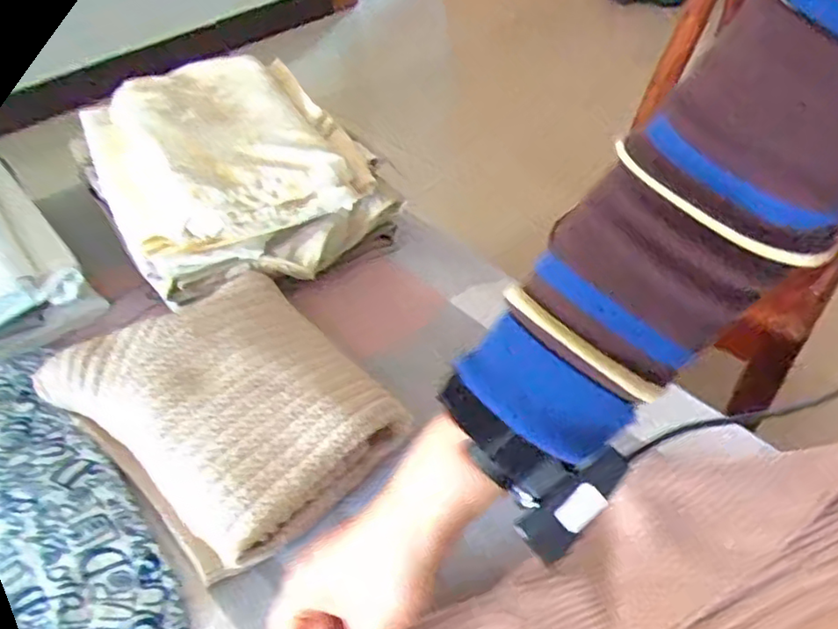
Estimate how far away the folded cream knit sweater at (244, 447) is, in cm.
48.9
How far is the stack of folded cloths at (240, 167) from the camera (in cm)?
65.8
